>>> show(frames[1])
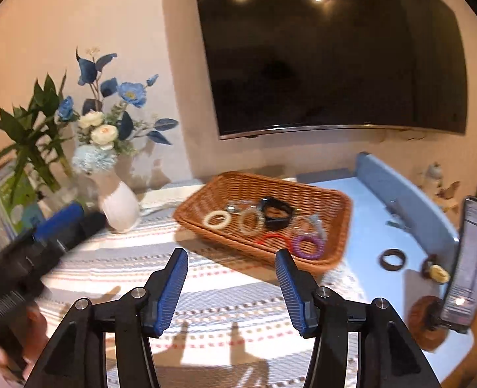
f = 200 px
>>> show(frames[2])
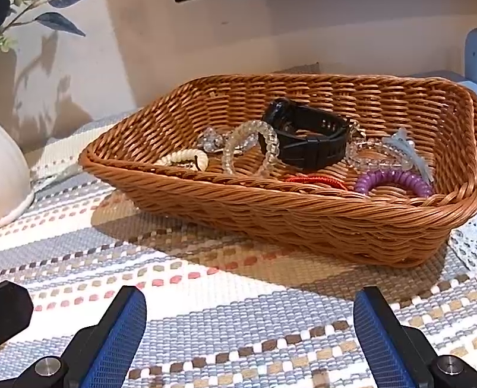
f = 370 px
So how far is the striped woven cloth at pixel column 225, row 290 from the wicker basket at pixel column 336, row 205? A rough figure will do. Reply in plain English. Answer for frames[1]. That's roughly 25 centimetres.
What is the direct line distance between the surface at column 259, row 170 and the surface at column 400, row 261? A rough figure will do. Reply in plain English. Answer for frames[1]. I'd say 39 centimetres.
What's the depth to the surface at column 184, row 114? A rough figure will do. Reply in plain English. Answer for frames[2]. It's 36 centimetres away.
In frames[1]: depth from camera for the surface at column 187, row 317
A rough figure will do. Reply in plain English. Roughly 25 centimetres.
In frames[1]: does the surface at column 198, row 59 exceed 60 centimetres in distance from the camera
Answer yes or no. no
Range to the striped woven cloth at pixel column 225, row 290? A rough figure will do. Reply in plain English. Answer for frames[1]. The depth is 28 centimetres.
